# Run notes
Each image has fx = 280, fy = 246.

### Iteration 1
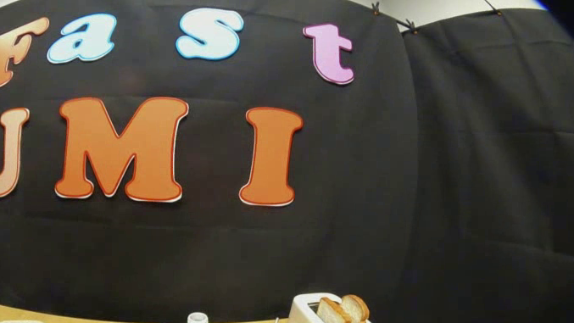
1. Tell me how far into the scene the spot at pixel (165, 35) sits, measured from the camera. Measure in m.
~0.684 m
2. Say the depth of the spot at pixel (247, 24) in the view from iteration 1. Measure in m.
~0.792 m
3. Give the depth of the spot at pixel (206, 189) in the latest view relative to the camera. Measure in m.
~0.692 m

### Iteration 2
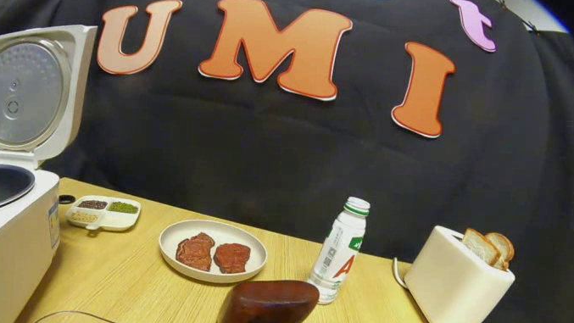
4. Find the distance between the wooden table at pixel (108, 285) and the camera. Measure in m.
~0.287 m
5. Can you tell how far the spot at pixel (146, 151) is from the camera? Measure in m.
~0.717 m
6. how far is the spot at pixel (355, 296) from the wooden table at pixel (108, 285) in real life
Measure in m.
~0.418 m

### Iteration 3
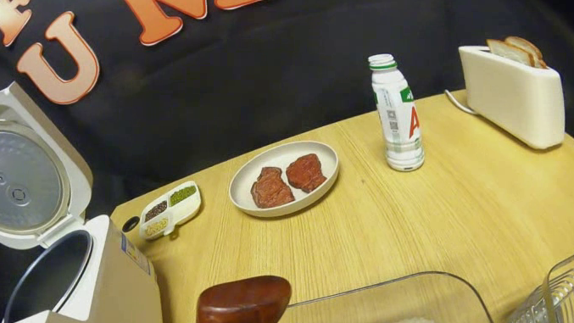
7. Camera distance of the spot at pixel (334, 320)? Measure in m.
~0.226 m
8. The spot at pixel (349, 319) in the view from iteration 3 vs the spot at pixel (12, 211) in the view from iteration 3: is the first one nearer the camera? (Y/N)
Y

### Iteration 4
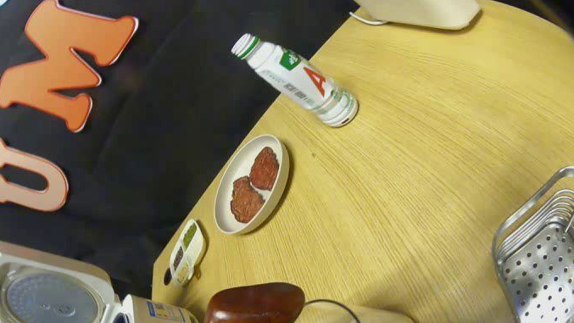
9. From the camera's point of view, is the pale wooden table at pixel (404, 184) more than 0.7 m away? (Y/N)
N

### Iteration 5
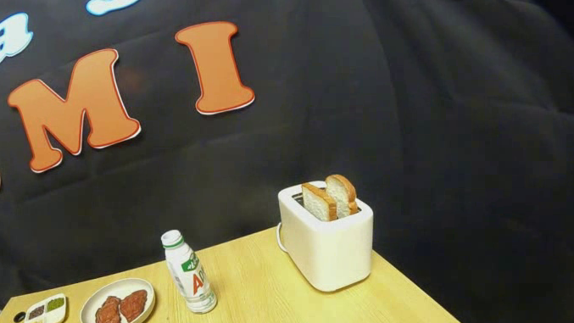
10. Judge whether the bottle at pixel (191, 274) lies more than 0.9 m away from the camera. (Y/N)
N

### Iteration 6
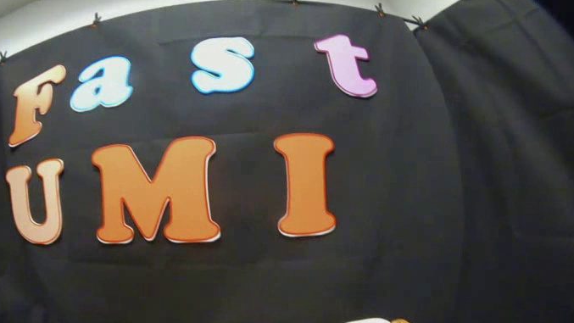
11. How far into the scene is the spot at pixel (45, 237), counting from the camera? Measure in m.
~0.571 m
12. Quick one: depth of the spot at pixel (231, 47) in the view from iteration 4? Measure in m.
~0.590 m
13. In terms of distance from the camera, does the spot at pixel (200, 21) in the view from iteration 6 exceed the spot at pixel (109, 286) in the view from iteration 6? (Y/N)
Y
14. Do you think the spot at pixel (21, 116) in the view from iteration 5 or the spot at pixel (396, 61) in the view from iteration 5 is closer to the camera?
the spot at pixel (21, 116) in the view from iteration 5
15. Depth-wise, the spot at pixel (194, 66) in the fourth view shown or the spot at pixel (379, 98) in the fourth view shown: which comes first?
the spot at pixel (379, 98) in the fourth view shown
